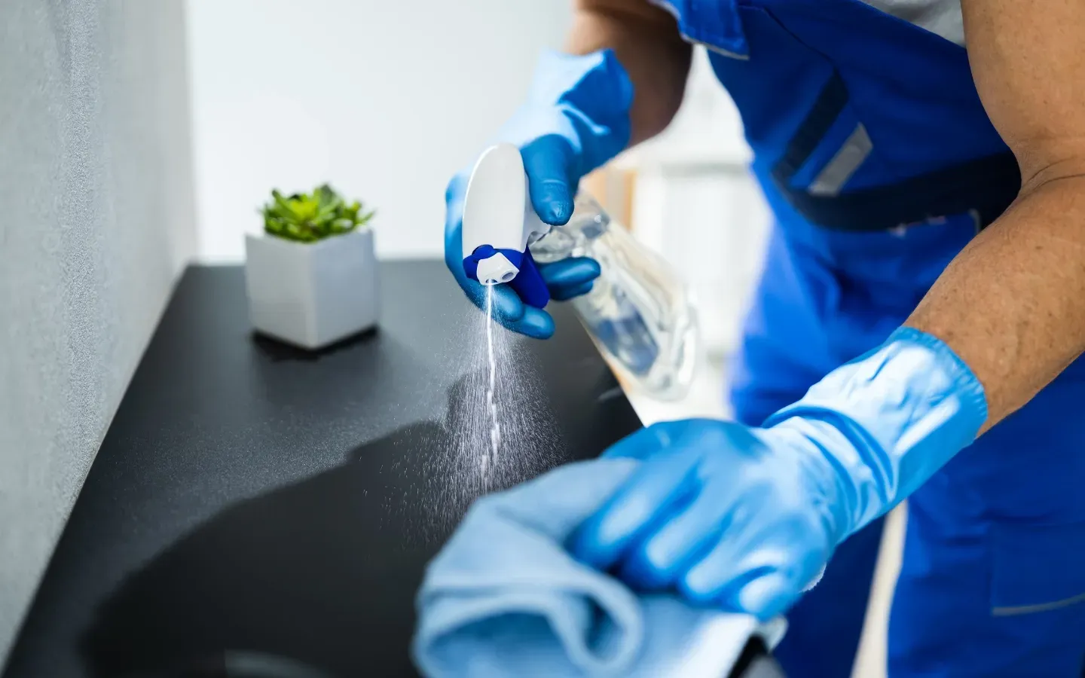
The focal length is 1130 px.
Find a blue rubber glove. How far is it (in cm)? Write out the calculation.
Location: (783, 481)
Opposite edges: (601, 569), (979, 383)
Apparent span = sqrt((979 - 601)^2 + (569 - 383)^2) = 421 px
Real span: about 21.4 cm
Distance from the camera = focal length * real span / apparent span = 1130 * 21.4 / 421 = 57.4 cm
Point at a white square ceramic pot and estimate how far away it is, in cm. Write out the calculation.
Location: (313, 288)
Opposite edges: (248, 288), (379, 286)
Apparent span = sqrt((379 - 248)^2 + (288 - 286)^2) = 131 px
Real span: about 9.3 cm
Distance from the camera = focal length * real span / apparent span = 1130 * 9.3 / 131 = 80.2 cm
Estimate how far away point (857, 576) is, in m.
0.95
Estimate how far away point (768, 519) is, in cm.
56.1
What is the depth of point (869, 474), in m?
0.61
